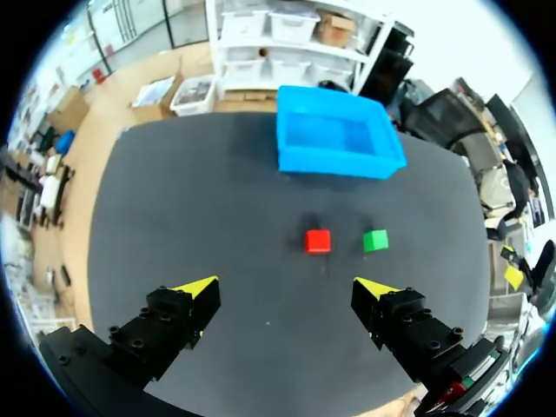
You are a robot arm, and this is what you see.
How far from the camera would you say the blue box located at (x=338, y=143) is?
34.5cm
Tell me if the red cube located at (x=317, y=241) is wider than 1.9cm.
yes
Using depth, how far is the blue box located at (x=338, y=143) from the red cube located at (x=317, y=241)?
21.2cm
